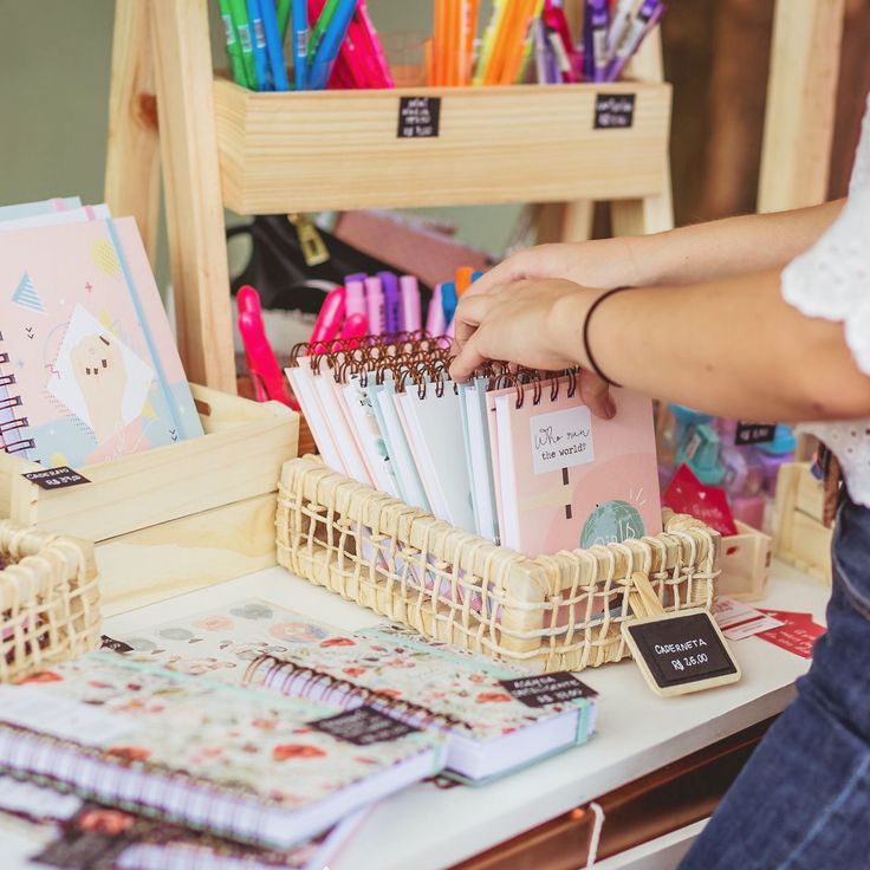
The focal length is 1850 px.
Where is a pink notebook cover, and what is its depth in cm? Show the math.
Position in the image: (576, 471)
Edges: (500, 452), (659, 494)
Size in the image = √((659 − 500)² + (494 − 452)²) = 164 px
Real size ≈ 10.1 cm
Distance from the camera = focal length × real size / size in the image = 1850 × 10.1 / 164 = 113.9 cm
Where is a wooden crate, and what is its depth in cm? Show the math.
Position in the image: (441, 163)
Edges: (221, 153), (664, 142)
Size in the image = √((664 − 221)² + (153 − 142)²) = 443 px
Real size ≈ 32.4 cm
Distance from the camera = focal length × real size / size in the image = 1850 × 32.4 / 443 = 135.3 cm
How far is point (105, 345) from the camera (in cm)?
121.7
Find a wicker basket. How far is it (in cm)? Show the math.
Position in the image: (482, 573)
Edges: (280, 534), (709, 605)
Size in the image = √((709 − 280)² + (605 − 534)²) = 435 px
Real size ≈ 26.8 cm
Distance from the camera = focal length × real size / size in the image = 1850 × 26.8 / 435 = 114.0 cm
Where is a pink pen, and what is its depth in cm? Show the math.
Position in the image: (260, 350)
Edges: (240, 287), (294, 409)
Size in the image = √((294 − 240)² + (409 − 287)²) = 133 px
Real size ≈ 9.5 cm
Distance from the camera = focal length × real size / size in the image = 1850 × 9.5 / 133 = 132.1 cm
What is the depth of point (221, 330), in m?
1.32
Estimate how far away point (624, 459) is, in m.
1.17
